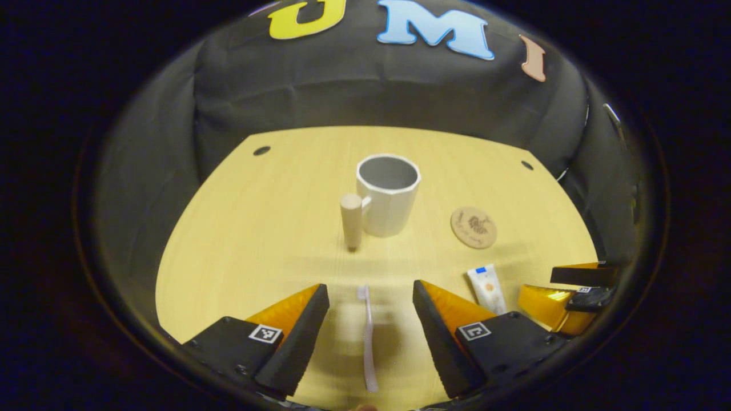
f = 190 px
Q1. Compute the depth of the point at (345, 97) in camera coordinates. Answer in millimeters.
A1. 519 millimeters.

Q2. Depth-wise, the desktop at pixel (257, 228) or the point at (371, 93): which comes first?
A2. I'd say the desktop at pixel (257, 228).

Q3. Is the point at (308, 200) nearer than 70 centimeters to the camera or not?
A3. yes

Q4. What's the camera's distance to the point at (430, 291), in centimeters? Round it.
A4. Somewhere near 12 centimeters.

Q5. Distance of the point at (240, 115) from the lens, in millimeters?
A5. Its depth is about 539 millimeters.

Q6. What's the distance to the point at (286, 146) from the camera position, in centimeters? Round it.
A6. Approximately 50 centimeters.

